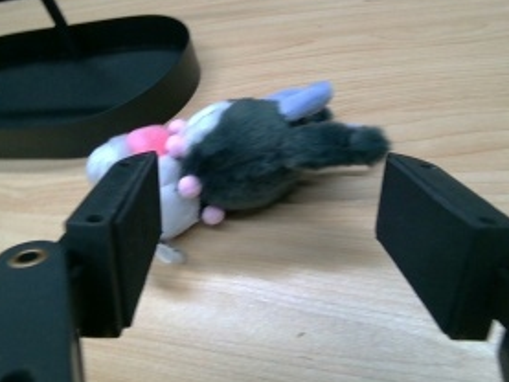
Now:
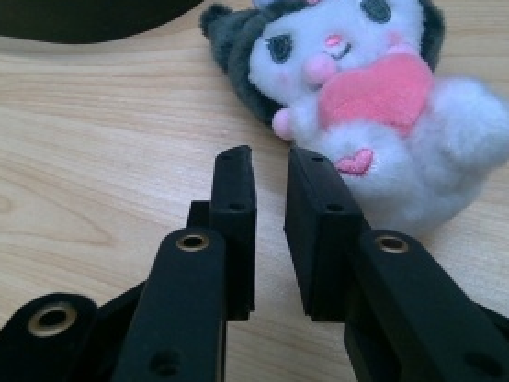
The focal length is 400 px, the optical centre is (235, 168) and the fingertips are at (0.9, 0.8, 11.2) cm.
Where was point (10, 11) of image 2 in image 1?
[30, 141]
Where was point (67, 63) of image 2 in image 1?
[75, 173]
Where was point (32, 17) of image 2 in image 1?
[48, 142]
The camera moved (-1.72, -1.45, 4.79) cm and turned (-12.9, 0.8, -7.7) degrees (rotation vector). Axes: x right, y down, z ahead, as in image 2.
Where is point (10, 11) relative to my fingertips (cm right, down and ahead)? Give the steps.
Same point in image 1: (30, 141)
Lens distortion: small, but there's too little parallax to triangulate reliably
Depth ≈ 20.8 cm
Right of the camera = (x - centre x) · depth / focal length = (10 - 235) · 20.8 / 400 = -11.7 cm
Down from the camera = (y - centre y) · depth / focal length = (11 - 168) · 20.8 / 400 = -8.2 cm
From the fingertips = (right, down, depth) - fingertips = (-11.7, -8.2, 20.8) - (0.9, 0.8, 11.2) = (-12.6, -9.0, 9.6) cm
Is that point where the fingertips would close? no
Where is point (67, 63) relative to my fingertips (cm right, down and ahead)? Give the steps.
Same point in image 1: (75, 173)
Lens distortion: small
Corrected for the turn = (75, 173) rotated by (12.9, -0.8, 7.7) degrees = (71, 59)
Shift in x = 71 - 67 = 4 px, too small to triangulate
Depth ≈ 20.7 cm
Right of the camera = (x - centre x) · depth / focal length = (67 - 235) · 20.7 / 400 = -8.7 cm
Down from the camera = (y - centre y) · depth / focal length = (63 - 168) · 20.7 / 400 = -5.4 cm
From the fingertips = (right, down, depth) - fingertips = (-8.7, -5.4, 20.7) - (0.9, 0.8, 11.2) = (-9.6, -6.2, 9.5) cm
Is that point where the fingertips would close? no
